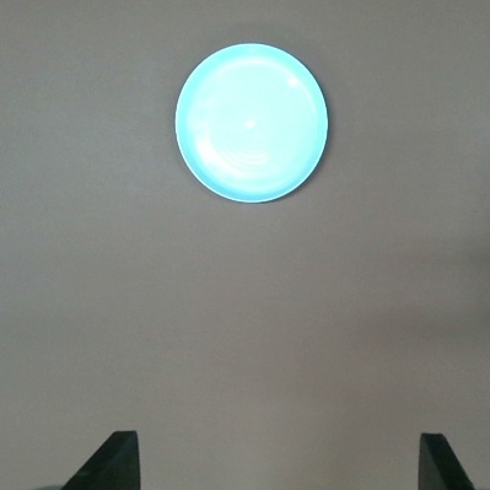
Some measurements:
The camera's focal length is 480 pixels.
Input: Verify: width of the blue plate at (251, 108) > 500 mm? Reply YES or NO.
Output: NO.
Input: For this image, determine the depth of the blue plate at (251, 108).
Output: Around 58.4 cm.
